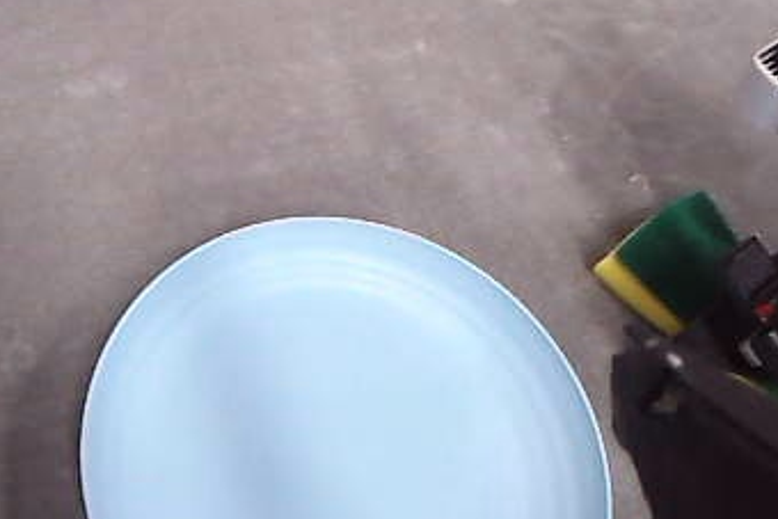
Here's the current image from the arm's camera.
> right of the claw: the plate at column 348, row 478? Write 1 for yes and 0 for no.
1
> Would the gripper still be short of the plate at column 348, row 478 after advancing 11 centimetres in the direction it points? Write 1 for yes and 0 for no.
1
